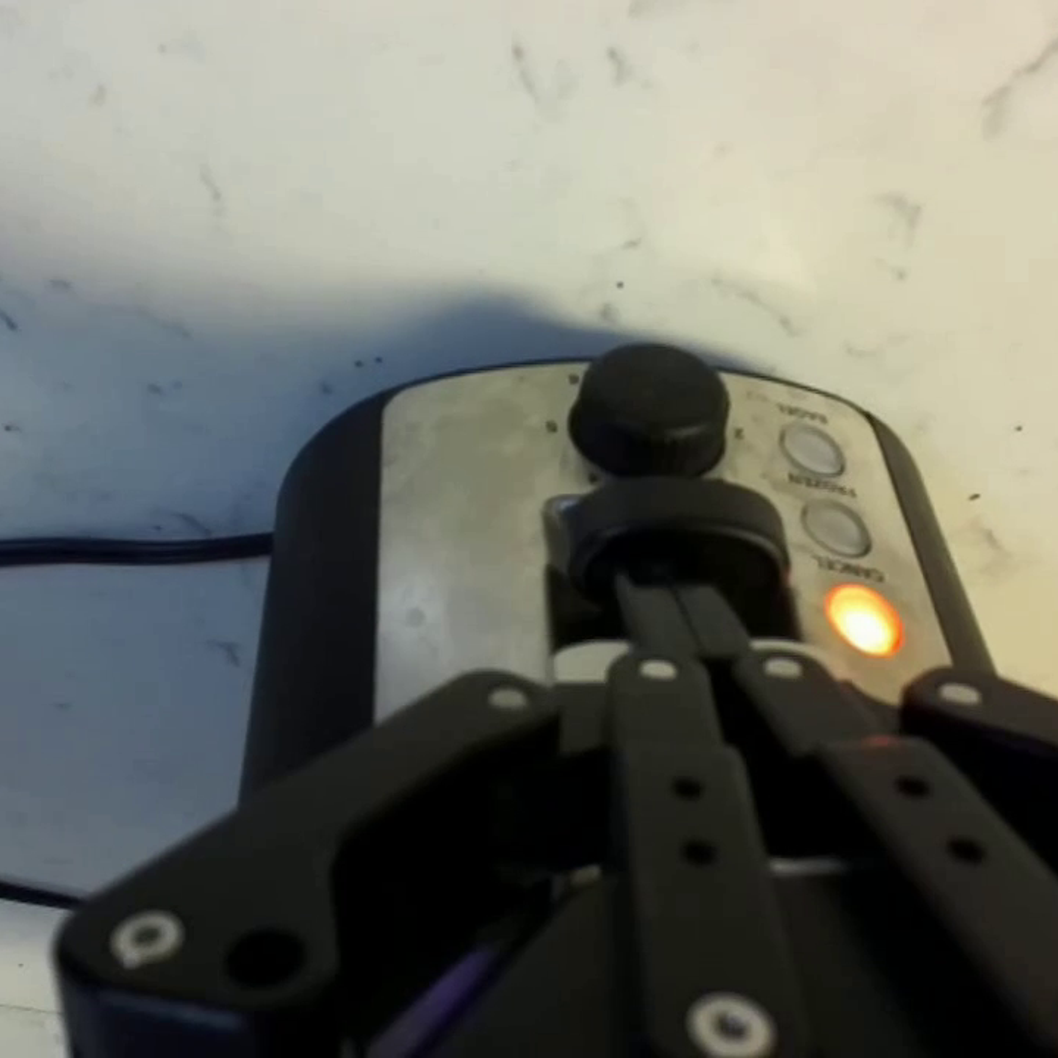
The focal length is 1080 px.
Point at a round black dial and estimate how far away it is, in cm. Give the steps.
Location: (650, 409)
Edges: (570, 411), (729, 411)
Span in pixels = 729 - 570 = 159 px
Physical span ≈ 2.8 cm
Distance = focal length × physical span / span in pixels = 1080 × 2.8 / 159 = 19.0 cm
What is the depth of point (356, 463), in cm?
20.8
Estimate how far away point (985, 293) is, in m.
0.23
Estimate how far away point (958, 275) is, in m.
0.22
